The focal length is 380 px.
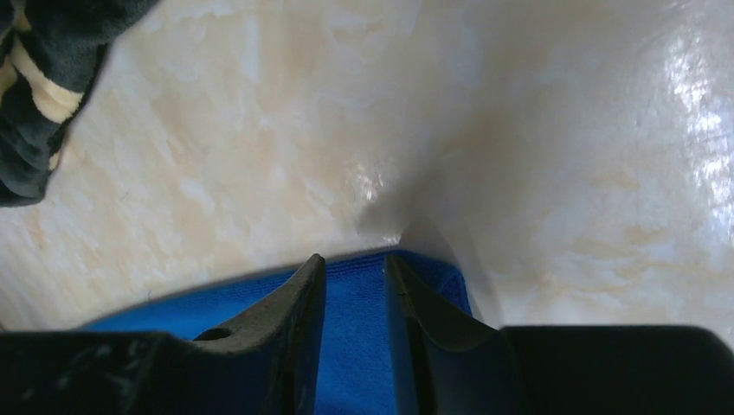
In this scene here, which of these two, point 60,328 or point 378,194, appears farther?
point 60,328

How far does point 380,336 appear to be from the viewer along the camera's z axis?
0.175 metres

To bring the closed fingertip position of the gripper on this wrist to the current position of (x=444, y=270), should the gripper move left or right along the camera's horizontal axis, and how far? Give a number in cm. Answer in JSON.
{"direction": "right", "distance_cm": 3.3}

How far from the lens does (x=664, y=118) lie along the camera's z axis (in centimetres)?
9.5

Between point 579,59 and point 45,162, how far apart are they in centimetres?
30.3

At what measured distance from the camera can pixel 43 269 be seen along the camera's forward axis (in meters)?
0.364

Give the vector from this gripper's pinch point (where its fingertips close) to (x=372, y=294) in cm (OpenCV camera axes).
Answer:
(0.6, 1.7, 1.7)

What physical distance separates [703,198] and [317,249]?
0.447 feet

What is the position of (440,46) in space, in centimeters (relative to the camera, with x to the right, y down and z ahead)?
(2.2, -4.9, 11.2)

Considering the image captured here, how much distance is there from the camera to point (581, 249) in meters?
0.118

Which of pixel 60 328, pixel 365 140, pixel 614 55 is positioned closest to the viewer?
pixel 614 55

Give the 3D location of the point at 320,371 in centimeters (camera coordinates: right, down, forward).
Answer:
(-2.6, 9.1, 21.0)

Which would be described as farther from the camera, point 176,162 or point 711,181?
point 176,162

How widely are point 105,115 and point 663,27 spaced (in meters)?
0.248

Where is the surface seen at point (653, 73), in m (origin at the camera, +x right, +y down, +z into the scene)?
(0.071, -0.034, 0.092)

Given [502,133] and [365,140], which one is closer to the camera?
[502,133]

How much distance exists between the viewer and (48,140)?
217mm

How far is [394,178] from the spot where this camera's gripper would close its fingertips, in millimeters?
36

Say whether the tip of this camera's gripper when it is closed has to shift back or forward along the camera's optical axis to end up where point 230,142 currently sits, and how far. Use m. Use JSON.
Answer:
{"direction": "forward", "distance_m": 0.021}

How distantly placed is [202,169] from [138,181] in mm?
61

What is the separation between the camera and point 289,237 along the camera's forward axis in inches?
7.01

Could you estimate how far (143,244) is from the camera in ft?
0.815

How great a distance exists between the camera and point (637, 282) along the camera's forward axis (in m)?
0.114

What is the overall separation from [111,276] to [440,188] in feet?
0.944

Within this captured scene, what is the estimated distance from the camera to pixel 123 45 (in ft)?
0.579

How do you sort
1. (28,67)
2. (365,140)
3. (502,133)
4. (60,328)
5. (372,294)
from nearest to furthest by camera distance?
(502,133) < (365,140) < (372,294) < (28,67) < (60,328)

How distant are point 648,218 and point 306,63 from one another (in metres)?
0.120
